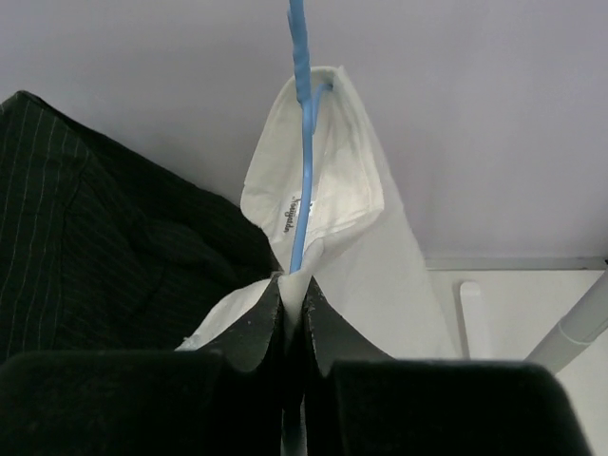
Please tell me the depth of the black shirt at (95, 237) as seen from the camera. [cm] 36.9 centimetres.
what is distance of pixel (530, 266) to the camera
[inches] 23.7 inches.
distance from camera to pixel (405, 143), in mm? 465 millimetres.
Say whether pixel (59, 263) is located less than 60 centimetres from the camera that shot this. Yes.
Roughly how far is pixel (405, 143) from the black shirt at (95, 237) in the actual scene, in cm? 36.7 centimetres.
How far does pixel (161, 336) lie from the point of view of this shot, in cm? 48.2 centimetres.
